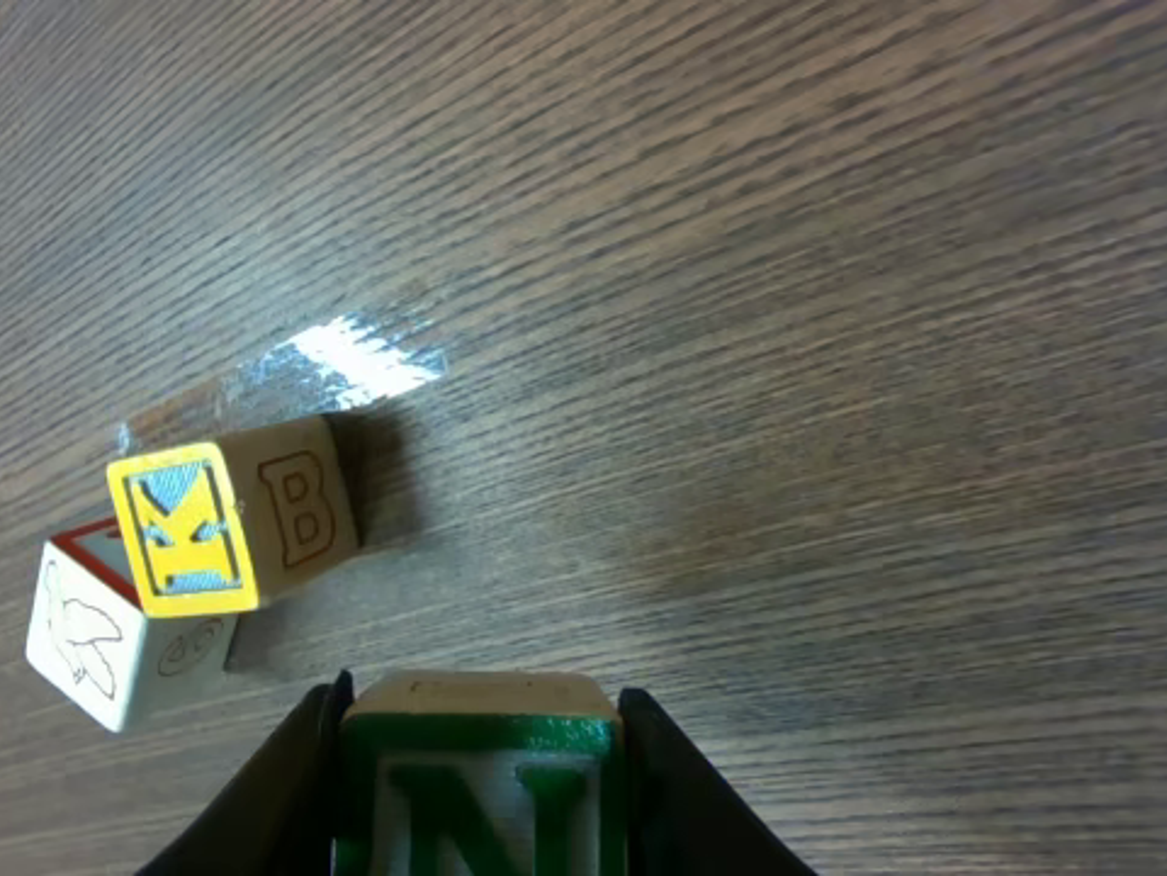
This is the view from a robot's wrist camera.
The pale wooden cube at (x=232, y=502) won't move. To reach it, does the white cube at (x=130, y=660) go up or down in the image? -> up
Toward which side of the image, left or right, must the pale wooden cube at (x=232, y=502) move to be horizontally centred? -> right
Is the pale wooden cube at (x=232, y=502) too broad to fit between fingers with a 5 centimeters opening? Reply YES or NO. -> NO
